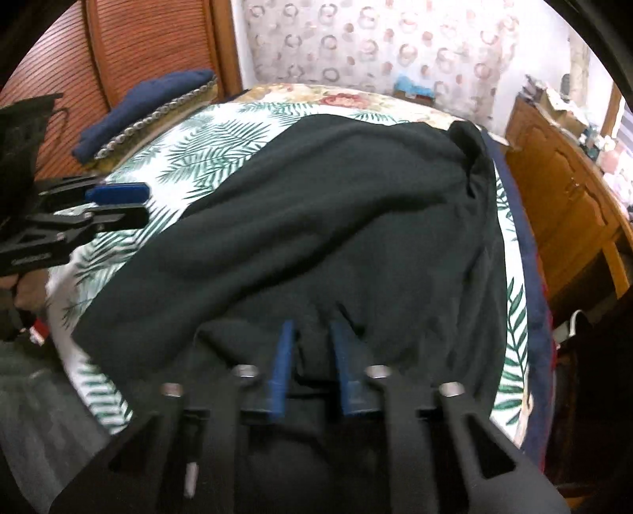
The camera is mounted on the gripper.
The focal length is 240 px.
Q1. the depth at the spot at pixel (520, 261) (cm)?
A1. 15.8 cm.

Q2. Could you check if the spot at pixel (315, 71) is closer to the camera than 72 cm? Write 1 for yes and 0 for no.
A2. 0

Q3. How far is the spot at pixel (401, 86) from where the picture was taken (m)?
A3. 1.412 m from the camera.

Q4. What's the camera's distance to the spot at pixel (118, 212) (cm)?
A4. About 12.5 cm.

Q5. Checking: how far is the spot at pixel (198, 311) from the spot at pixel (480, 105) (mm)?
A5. approx 2235 mm

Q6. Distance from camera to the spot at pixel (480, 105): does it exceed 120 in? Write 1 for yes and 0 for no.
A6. 0

